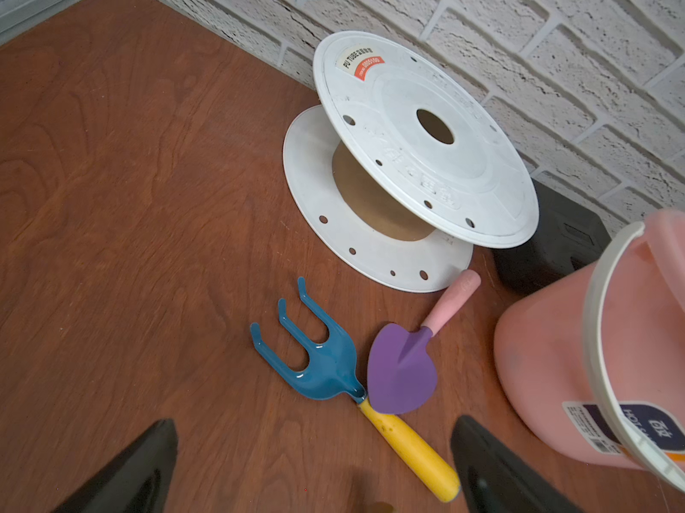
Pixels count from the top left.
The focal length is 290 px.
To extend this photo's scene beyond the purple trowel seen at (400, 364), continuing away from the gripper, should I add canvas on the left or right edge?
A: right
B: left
A: right
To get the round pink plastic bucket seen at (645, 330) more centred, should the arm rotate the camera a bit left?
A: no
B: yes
A: no
